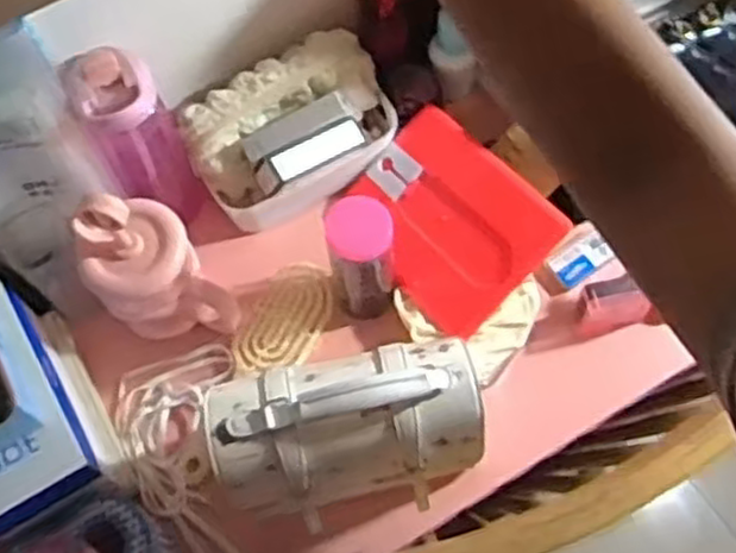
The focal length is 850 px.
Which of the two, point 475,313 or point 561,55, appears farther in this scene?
point 475,313

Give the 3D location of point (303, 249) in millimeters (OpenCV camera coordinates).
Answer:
(-63, -27, 841)

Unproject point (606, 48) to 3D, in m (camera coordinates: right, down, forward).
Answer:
(0.089, -0.085, 0.317)

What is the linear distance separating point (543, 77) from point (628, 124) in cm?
4.0

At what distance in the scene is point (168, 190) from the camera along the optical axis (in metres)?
0.816

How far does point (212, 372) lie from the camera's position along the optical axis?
0.815 m

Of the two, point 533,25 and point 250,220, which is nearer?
point 533,25

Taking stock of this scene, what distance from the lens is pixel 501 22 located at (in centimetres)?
34.4

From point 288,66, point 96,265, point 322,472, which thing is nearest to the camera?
point 322,472

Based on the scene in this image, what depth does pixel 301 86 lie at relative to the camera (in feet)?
2.608

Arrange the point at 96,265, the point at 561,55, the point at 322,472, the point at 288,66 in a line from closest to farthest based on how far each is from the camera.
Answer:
1. the point at 561,55
2. the point at 322,472
3. the point at 96,265
4. the point at 288,66

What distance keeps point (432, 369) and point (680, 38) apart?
42.1 centimetres

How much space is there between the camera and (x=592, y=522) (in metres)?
0.623

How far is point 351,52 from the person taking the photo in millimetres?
819

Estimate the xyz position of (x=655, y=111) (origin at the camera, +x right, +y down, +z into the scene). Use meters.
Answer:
(0.105, -0.060, 0.310)

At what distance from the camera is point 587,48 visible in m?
0.321

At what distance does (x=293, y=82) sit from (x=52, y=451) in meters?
0.383

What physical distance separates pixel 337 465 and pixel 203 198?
0.334 metres

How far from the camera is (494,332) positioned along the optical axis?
2.574 ft

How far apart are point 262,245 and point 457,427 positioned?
1.059 feet

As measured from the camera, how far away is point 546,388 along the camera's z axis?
3.479 feet

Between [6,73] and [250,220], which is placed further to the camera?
[250,220]

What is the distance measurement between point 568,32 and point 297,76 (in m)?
0.497
